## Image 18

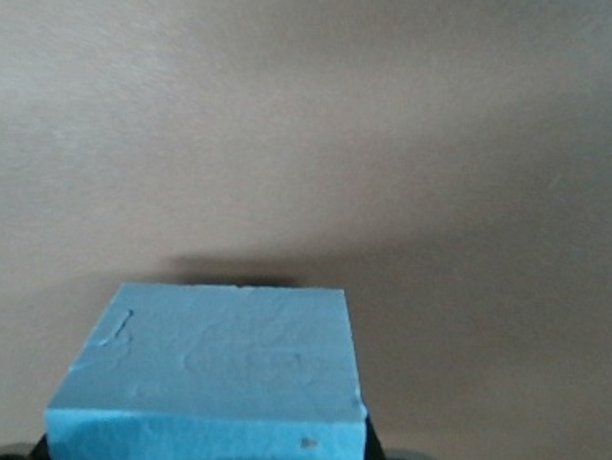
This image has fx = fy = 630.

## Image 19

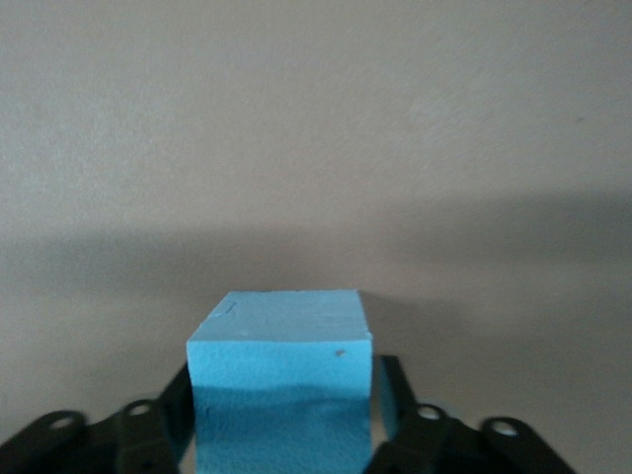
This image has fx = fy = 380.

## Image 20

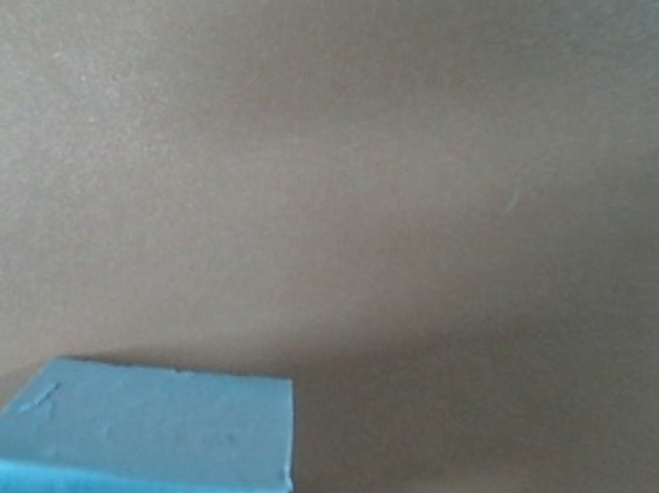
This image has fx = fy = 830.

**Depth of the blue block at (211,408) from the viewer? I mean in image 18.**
4.7 in.

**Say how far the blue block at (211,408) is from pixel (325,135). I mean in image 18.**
3.2 in.

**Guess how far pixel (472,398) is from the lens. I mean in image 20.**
7.7 in.

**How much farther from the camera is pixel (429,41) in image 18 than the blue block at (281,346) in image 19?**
1.6 in.

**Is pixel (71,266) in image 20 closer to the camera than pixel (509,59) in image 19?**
Nope.

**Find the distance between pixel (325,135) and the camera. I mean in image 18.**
6.7 in.

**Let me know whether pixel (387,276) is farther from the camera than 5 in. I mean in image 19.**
Yep.

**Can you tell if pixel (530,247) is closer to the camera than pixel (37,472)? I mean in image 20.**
Nope.

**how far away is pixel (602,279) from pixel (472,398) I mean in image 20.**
1.5 in.

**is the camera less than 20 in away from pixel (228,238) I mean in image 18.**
Yep.

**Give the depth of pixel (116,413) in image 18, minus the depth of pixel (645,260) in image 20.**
-3.0 in.

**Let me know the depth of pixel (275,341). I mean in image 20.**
7.5 in.

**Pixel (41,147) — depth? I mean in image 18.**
6.8 in.

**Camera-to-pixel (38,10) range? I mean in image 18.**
6.4 in.

